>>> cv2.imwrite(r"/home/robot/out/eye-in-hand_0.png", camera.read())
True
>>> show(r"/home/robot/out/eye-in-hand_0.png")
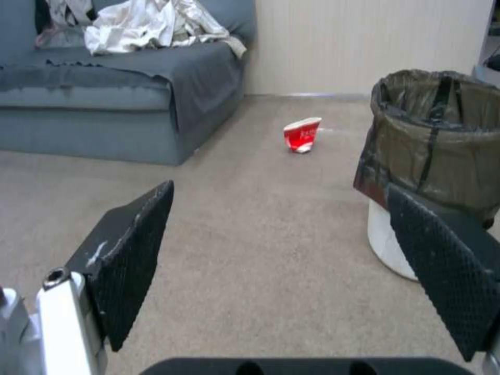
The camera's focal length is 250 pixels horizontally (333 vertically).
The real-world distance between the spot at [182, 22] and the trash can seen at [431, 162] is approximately 110 centimeters.
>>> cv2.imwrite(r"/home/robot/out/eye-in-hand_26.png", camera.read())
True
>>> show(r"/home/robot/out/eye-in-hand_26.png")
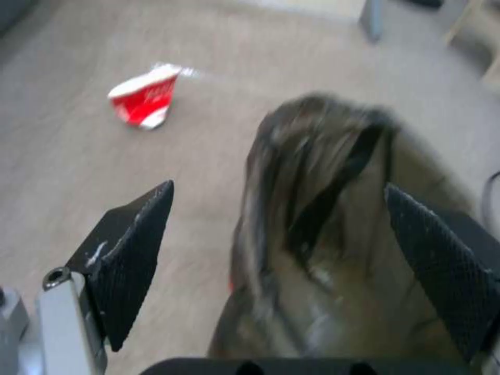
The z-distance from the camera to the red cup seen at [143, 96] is 56 centimeters.
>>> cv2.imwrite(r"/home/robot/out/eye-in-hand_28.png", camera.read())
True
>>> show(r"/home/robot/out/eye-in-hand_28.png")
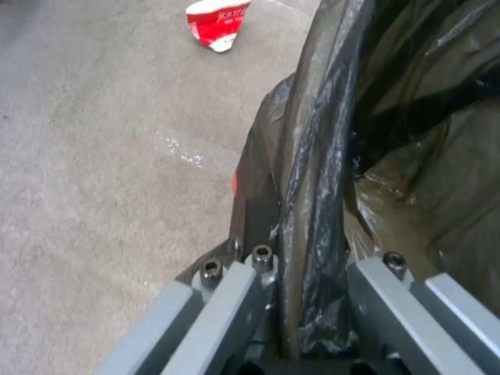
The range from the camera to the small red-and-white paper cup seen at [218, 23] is 55 centimeters.
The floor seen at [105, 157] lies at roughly 45 centimeters from the camera.
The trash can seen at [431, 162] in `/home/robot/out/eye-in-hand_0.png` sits 41 centimeters from the camera.
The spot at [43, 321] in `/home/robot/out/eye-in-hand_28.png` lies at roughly 35 centimeters from the camera.
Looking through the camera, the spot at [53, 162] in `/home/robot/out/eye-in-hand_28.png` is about 42 centimeters away.
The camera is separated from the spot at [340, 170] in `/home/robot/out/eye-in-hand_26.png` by 33 centimeters.
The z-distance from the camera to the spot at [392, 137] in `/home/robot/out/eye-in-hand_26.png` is 29 centimeters.
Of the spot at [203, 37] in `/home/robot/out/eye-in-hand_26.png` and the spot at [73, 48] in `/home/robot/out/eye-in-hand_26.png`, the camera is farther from the spot at [203, 37] in `/home/robot/out/eye-in-hand_26.png`.
